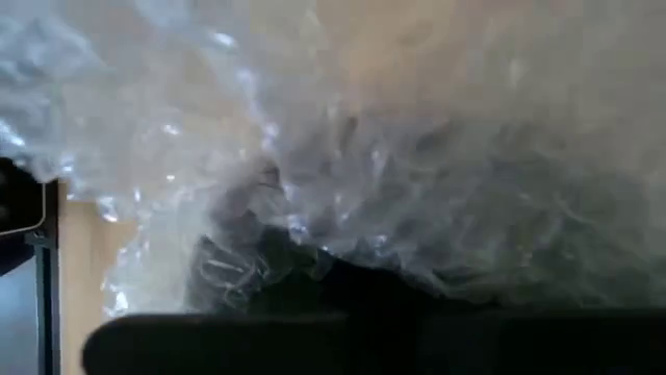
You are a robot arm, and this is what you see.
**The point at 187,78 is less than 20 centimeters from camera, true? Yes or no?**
yes

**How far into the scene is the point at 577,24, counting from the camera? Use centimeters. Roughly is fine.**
roughly 12 centimeters

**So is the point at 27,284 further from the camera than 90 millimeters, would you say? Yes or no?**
yes

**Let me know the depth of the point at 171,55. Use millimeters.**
roughly 151 millimeters

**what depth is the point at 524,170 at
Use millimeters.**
roughly 125 millimeters

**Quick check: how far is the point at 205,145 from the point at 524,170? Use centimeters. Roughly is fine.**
roughly 14 centimeters

